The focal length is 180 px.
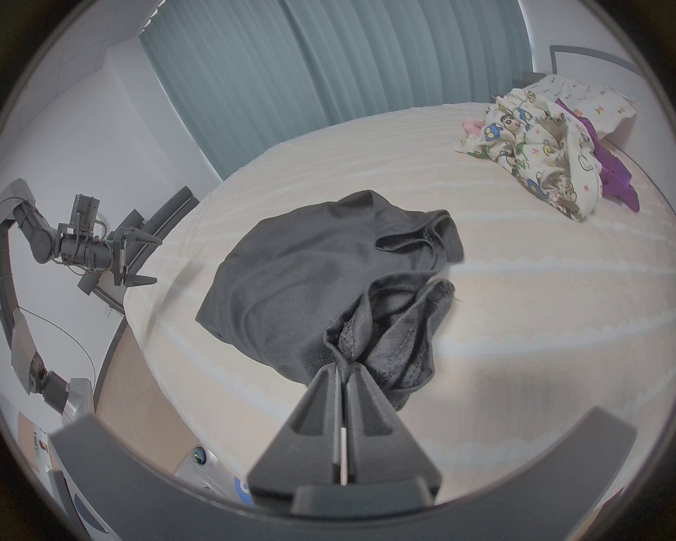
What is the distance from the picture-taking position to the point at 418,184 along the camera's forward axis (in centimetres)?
25.4

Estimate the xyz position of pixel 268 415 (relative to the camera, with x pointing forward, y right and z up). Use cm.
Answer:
(12.3, -5.8, -12.1)

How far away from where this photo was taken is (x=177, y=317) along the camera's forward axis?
0.25 m

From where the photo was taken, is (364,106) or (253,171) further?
(364,106)

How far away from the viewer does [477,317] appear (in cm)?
12.1

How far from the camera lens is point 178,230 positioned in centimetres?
65.3

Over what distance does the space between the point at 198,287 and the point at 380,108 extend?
1600 mm

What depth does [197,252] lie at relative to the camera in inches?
15.56

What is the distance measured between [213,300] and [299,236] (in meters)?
0.14

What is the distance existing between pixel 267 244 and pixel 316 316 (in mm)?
138

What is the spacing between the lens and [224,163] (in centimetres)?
185.5

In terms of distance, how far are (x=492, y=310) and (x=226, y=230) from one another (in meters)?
0.51

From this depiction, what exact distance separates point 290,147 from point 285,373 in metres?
1.10

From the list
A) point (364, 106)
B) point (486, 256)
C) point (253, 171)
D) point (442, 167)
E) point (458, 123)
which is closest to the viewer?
point (486, 256)

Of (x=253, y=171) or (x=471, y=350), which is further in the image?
(x=253, y=171)

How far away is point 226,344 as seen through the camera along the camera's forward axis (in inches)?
7.21

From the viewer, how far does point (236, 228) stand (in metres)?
0.39

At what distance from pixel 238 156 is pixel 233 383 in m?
2.40

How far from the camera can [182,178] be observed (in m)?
1.61

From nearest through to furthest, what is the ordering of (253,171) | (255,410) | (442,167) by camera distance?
(255,410) → (442,167) → (253,171)

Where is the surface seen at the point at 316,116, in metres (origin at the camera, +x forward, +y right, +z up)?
(1.234, -0.176, 1.283)

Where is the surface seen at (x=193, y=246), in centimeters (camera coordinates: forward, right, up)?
(43.6, -41.2, 7.0)

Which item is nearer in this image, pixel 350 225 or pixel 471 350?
pixel 471 350
